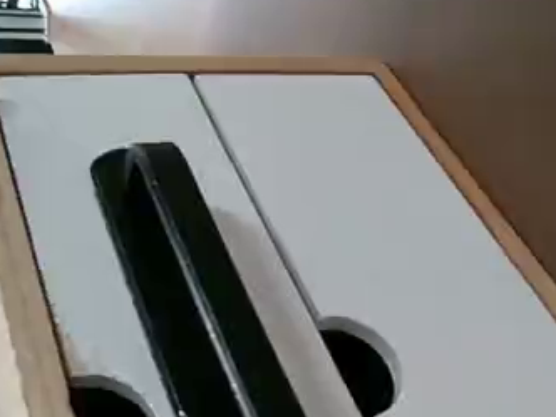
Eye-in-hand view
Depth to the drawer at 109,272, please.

Relative to the camera, the drawer at 109,272 sits at a depth of 21.6 cm.

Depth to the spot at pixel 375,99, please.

Relative to the camera, the spot at pixel 375,99 sits at a depth of 33.0 cm.

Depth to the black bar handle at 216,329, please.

Relative to the camera, the black bar handle at 216,329 sits at a depth of 17.9 cm.

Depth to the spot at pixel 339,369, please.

Relative to the camera, the spot at pixel 339,369 sits at a depth of 21.5 cm.

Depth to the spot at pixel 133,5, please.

Relative to the camera, the spot at pixel 133,5 sits at a depth of 80.3 cm.

